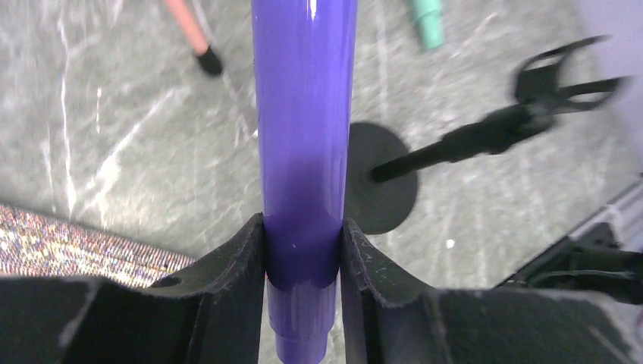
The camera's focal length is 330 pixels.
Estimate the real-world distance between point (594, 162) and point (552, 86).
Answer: Approx. 43.9cm.
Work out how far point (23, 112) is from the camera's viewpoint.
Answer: Approx. 23.8cm.
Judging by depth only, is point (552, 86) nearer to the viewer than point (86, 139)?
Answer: Yes.
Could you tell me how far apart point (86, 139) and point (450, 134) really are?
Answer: Approx. 27.2cm.
